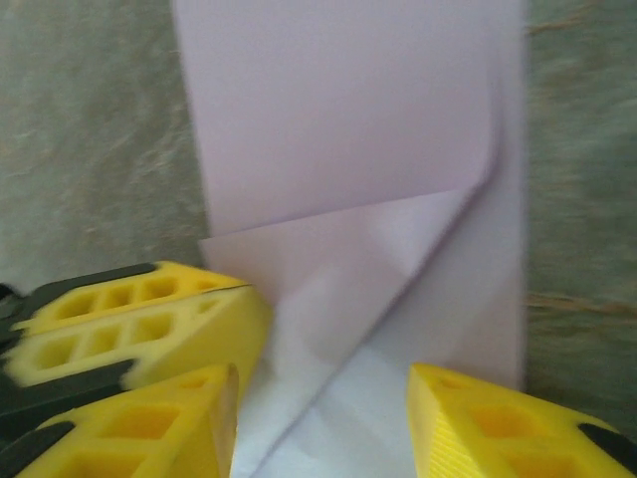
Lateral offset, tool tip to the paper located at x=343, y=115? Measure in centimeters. right: 0.5
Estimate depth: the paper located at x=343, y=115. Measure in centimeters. 10.3
